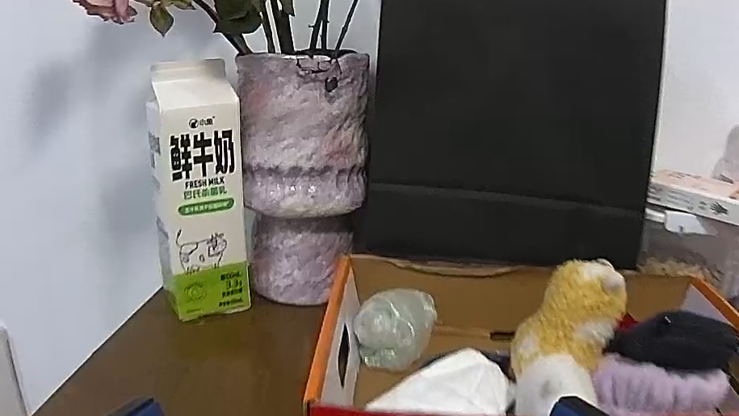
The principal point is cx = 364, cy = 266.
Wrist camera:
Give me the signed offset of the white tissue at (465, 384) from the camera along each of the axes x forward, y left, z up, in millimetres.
(412, -76, -91)
